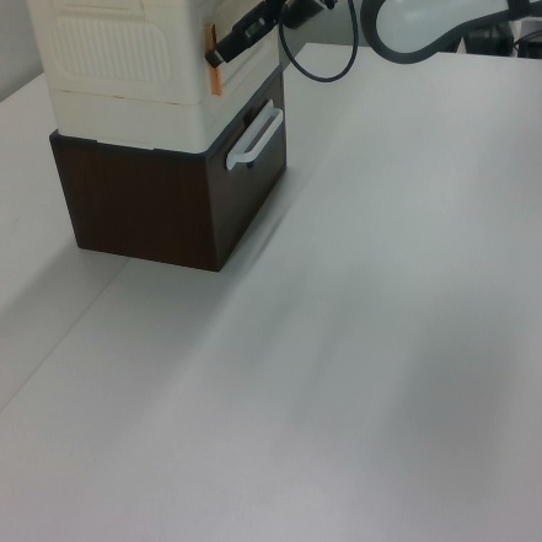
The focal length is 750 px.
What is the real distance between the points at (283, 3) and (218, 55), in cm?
12.5
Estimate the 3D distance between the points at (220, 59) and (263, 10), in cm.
9.8
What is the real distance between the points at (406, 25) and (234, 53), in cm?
25.6
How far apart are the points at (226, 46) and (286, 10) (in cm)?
9.5
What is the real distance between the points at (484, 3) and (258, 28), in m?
0.289
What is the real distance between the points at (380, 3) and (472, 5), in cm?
9.6
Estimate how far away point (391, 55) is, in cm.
83.7
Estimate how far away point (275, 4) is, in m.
0.929
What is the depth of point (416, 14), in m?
0.793
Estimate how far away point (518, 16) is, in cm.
78.6
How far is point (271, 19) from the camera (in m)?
0.942
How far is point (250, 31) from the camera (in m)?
0.939
